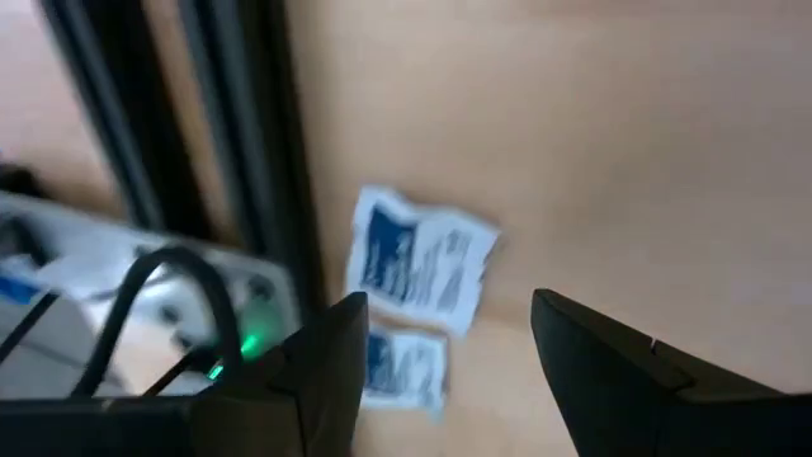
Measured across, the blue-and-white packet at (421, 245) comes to 4 centimeters.
